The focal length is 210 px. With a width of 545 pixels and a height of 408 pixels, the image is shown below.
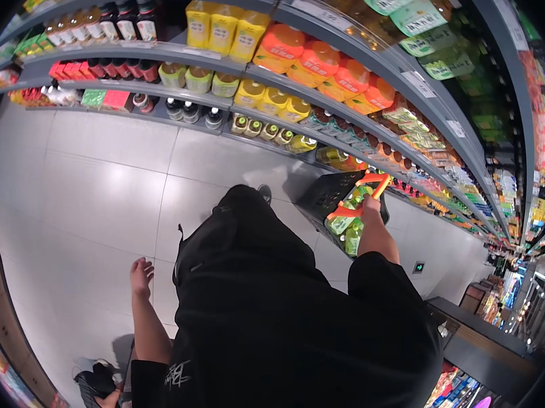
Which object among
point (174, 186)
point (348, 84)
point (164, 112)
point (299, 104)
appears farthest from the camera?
point (174, 186)

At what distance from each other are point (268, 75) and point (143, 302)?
73.1cm

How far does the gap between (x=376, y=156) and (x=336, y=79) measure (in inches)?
26.82

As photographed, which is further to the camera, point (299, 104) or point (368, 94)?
point (299, 104)

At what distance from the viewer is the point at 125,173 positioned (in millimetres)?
1179

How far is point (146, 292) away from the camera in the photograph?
49.8 cm

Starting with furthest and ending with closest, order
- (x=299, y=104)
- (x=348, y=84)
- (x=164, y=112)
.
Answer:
(x=164, y=112) → (x=299, y=104) → (x=348, y=84)

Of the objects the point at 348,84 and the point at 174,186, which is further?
the point at 174,186

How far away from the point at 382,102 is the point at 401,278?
0.453 m

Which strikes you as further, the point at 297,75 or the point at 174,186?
the point at 174,186

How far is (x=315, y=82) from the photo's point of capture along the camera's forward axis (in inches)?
19.22

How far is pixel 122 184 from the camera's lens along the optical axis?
1195 mm

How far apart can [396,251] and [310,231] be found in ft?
4.460

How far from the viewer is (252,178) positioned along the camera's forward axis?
4.647 ft

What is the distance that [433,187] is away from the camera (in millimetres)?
1172

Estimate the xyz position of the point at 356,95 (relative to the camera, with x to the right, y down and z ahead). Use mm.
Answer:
(236, -304, 493)

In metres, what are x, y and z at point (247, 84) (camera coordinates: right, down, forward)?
(-0.090, -0.441, 0.677)

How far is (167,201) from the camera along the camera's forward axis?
4.179 ft

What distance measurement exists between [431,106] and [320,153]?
3.416 feet

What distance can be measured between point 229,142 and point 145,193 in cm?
67.8

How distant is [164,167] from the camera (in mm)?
1239

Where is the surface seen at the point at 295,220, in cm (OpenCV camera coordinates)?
(20.7, 14.9, 183.5)

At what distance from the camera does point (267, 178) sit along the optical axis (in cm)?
145.1
